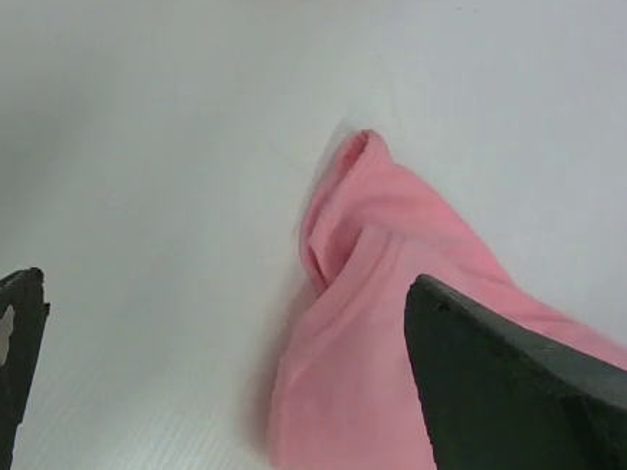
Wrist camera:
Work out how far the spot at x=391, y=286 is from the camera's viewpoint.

37.3 centimetres.

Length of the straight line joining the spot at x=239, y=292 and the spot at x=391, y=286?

9.7 centimetres.

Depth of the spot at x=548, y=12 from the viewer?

47.8 centimetres.

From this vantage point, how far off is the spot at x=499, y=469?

10.4 centimetres.

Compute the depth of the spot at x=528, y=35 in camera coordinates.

46.3 centimetres.

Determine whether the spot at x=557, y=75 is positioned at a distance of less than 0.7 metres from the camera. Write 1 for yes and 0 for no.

1

